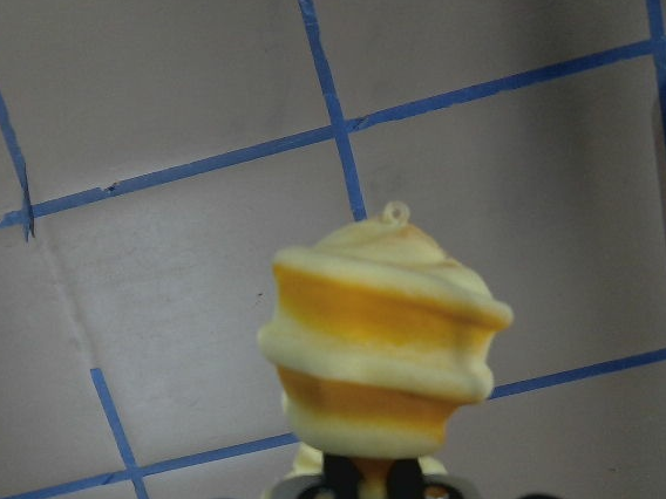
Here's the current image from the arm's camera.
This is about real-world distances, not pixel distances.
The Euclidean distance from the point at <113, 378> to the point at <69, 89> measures 23.3 cm.
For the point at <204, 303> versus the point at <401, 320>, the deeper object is the point at <204, 303>.
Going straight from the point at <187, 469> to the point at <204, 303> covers 15.2 cm.
